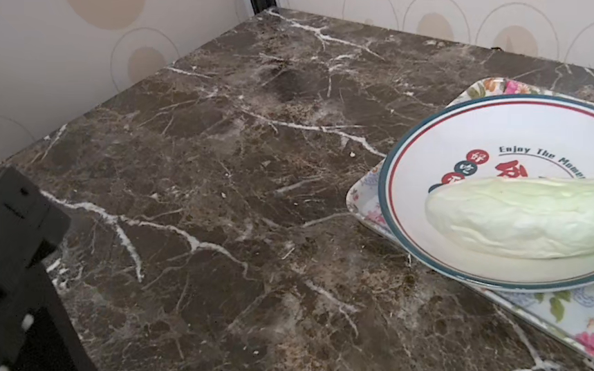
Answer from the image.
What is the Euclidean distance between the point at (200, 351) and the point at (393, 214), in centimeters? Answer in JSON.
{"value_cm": 15.5}
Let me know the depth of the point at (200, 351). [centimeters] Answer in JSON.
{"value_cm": 31.5}
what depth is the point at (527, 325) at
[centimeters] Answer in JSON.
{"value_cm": 25.7}
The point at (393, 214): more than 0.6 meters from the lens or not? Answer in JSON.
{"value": false}
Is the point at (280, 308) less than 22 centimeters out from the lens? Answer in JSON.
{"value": false}
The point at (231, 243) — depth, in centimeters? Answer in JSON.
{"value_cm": 38.6}
